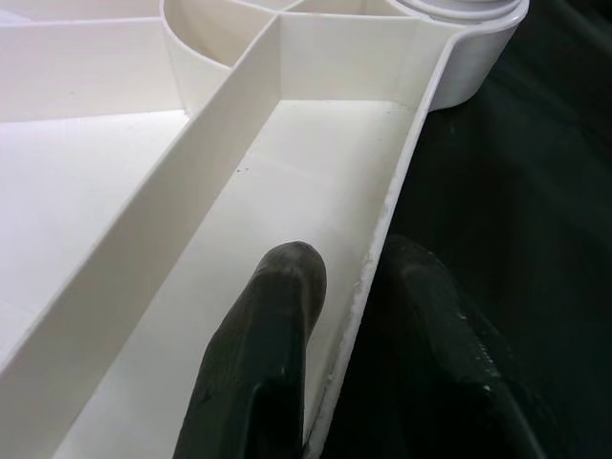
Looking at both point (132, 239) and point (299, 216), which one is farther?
point (299, 216)

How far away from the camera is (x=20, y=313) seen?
122mm

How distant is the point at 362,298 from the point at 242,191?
8.6cm

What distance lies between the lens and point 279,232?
143 millimetres

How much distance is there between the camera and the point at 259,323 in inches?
2.52

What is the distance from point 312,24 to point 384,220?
0.129 metres

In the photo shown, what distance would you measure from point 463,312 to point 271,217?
0.307ft

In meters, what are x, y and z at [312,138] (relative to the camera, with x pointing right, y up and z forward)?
(0.002, 0.039, 0.168)

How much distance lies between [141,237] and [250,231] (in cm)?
4.3

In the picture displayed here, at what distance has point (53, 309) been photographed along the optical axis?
3.44 inches

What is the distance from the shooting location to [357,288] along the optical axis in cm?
8.8

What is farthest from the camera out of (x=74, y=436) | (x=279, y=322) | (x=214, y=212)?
(x=214, y=212)

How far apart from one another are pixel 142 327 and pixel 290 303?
75 mm

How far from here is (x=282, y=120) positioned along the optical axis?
6.88 inches

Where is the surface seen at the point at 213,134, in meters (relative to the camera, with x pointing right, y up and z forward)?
(-0.033, 0.033, 0.138)

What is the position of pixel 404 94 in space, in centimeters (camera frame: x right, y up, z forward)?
(4.3, 5.9, 17.2)

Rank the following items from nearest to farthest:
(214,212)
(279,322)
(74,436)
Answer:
1. (279,322)
2. (74,436)
3. (214,212)

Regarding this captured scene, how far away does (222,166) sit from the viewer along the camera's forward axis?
0.148m

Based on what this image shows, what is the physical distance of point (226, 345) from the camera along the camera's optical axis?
63mm

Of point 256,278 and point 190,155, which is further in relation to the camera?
point 190,155

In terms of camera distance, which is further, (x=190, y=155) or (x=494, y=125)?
(x=494, y=125)

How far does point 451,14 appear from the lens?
15.5cm

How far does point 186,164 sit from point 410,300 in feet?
0.279
